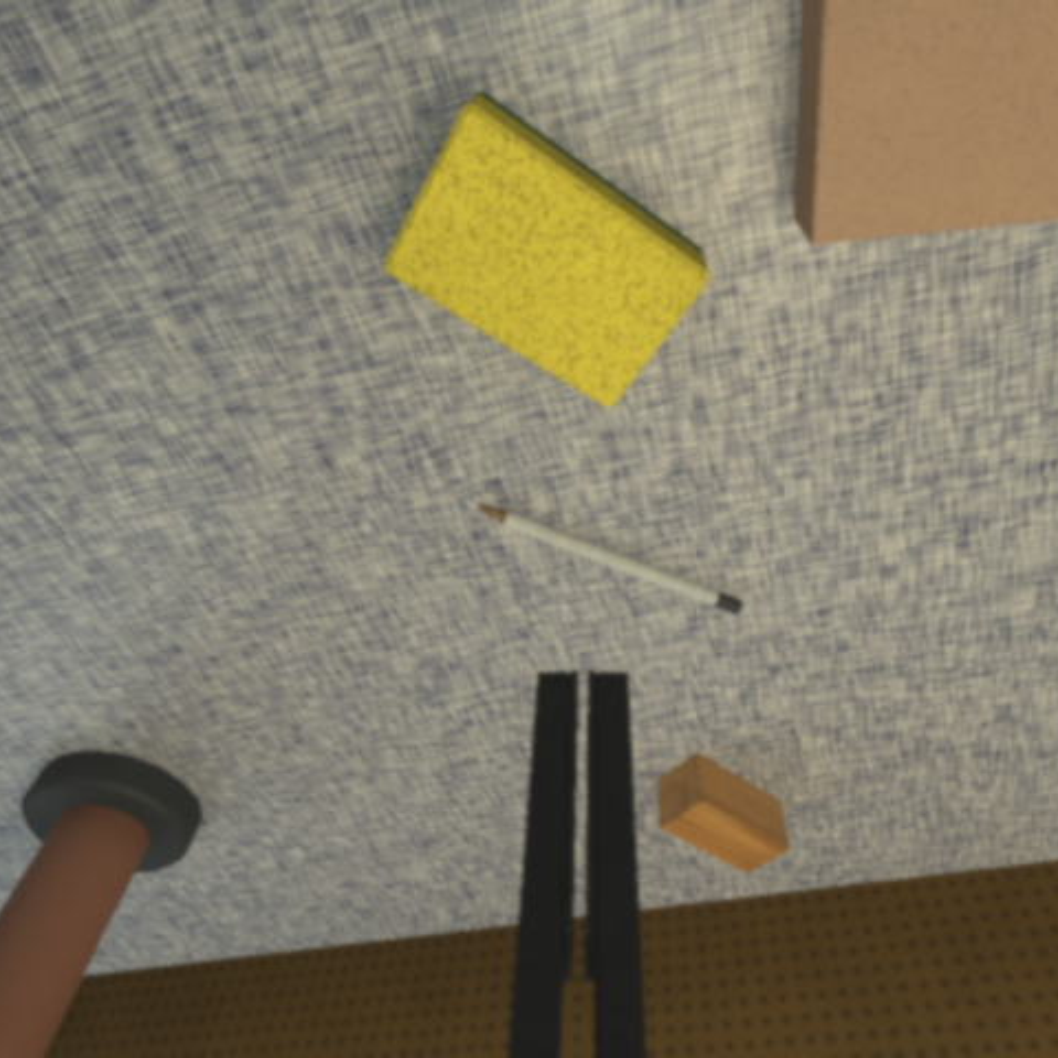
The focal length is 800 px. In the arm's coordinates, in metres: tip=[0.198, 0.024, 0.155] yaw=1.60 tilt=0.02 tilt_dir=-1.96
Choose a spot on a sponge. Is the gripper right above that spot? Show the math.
Sponge: pixel (545, 254)
Going straight down, the gripper lands at: (602, 236)
Offset right in the image ≈ -0.017 m
Offset up in the image ≈ -0.006 m
Image right, in the arm's axes = (cos(yaw), sin(yaw)) = (cos(1.60), sin(1.60)) = (-0.029, 1.000)
Image up, in the arm's axes = (-sin(yaw), cos(yaw)) = (-1.000, -0.029)
Move = offset right × image right + offset up × image up = -0.017 × (-0.029, 1.000) + (-0.006) × (-1.000, -0.029) = (0.006, -0.017) m
New position = tip + move = (0.198, 0.024) + (0.006, -0.017) = (0.204, 0.007) m
Length of the move = √(0.006² + (-0.017)²) = 0.018 m
Lined up (within 0.02 m)? 0.018 < 0.02, so yes
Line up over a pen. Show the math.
Pen: pixel (611, 558)
Going straight down, the gripper lands at: (602, 236)
Offset right in the image ≈ 0.006 m
Offset up in the image ≈ -0.139 m
Image right, in the arm's axes = (cos(yaw), sin(yaw)) = (cos(1.60), sin(1.60)) = (-0.029, 1.000)
Image up, in the arm's axes = (-sin(yaw), cos(yaw)) = (-1.000, -0.029)
Move = offset right × image right + offset up × image up = 0.006 × (-0.029, 1.000) + (-0.139) × (-1.000, -0.029) = (0.139, 0.010) m
New position = tip + move = (0.198, 0.024) + (0.139, 0.010) = (0.337, 0.034) m
Length of the move = √(0.139² + 0.010²) = 0.139 m
Lined up before moving (within 0.02 m)? 0.139 ≥ 0.02, so no
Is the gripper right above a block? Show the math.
Block: pixel (721, 814)
Going straight down, the gripper lands at: (602, 236)
Offset right in the image ≈ 0.066 m
Offset up in the image ≈ -0.282 m
Image right, in the arm's axes = (cos(yaw), sin(yaw)) = (cos(1.60), sin(1.60)) = (-0.029, 1.000)
Image up, in the arm's axes = (-sin(yaw), cos(yaw)) = (-1.000, -0.029)
Move = offset right × image right + offset up × image up = 0.066 × (-0.029, 1.000) + (-0.282) × (-1.000, -0.029) = (0.280, 0.074) m
New position = tip + move = (0.198, 0.024) + (0.280, 0.074) = (0.478, 0.098) m
Length of the move = √(0.280² + 0.074²) = 0.290 m
Lined up (within 0.02 m)? 0.290 ≥ 0.02, so no
